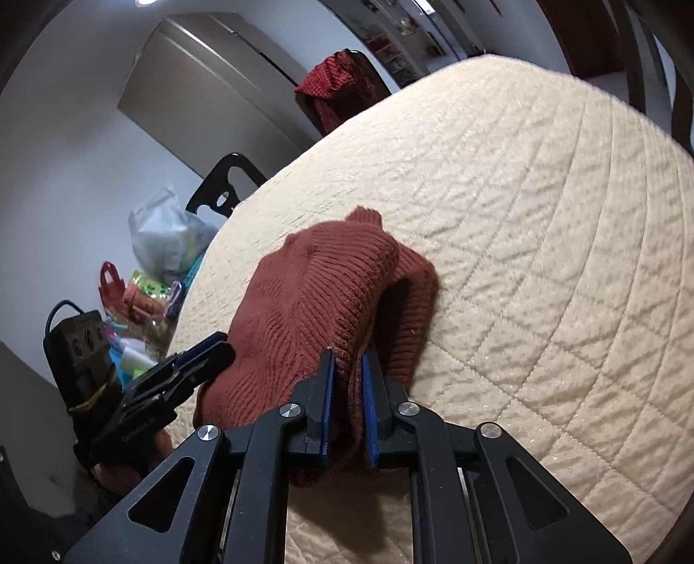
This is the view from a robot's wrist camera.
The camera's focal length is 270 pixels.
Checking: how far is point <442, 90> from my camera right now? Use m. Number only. 0.33
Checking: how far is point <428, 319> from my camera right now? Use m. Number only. 0.15
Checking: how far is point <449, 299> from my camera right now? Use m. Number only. 0.15
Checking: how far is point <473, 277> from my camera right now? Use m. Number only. 0.14
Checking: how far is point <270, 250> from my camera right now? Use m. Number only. 0.38
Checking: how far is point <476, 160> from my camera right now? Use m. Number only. 0.19
